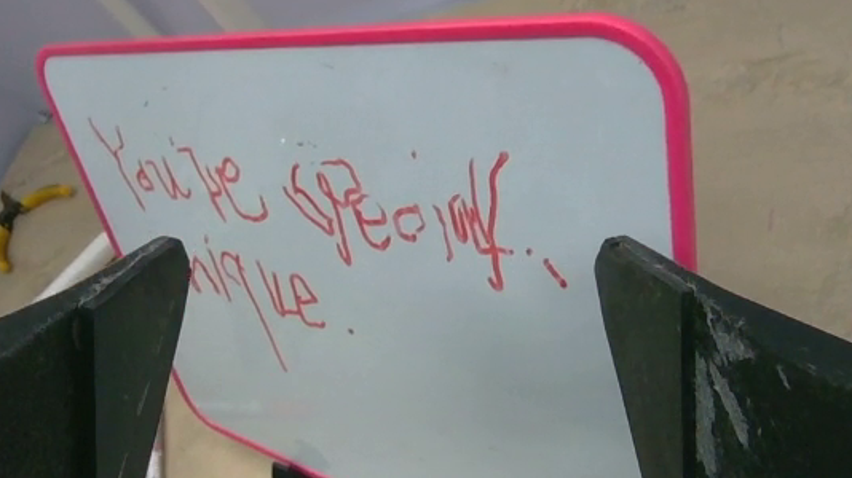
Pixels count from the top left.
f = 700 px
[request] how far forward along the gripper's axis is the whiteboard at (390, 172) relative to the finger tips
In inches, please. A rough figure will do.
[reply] around 4 inches
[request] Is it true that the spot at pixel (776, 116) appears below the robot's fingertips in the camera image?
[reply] no
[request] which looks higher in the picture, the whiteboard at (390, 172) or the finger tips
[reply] the whiteboard at (390, 172)
